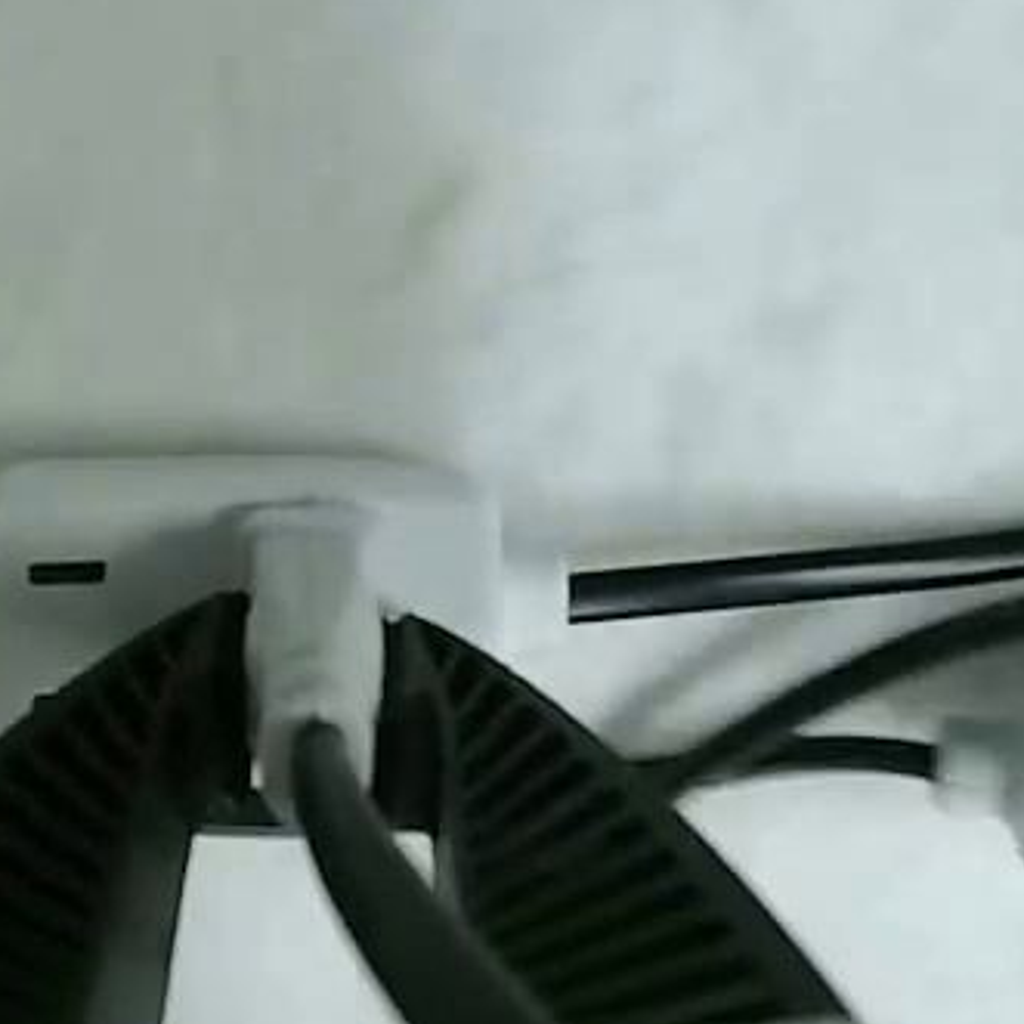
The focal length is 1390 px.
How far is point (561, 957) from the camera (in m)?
0.091
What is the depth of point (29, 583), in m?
0.154
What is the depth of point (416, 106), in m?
0.152
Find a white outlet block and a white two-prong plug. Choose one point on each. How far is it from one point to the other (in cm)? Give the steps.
White outlet block: at (109, 527), depth ≈ 15.3 cm
White two-prong plug: at (307, 620), depth ≈ 13.1 cm
Gap across the image ≈ 2.4 cm
Depth gap = 15.3 − 13.1 = 2.2 cm
Total distance = √(gap across the image² + depth gap²) = √(2.4² + 2.2²) = 3.3 cm
